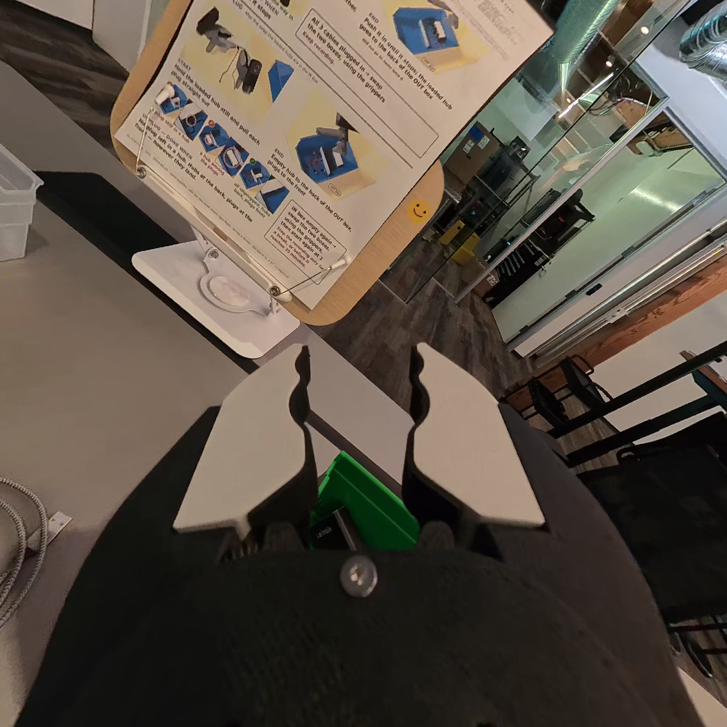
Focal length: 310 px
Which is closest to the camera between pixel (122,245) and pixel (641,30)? pixel (122,245)
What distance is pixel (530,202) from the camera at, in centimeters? 414
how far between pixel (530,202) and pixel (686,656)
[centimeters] 468
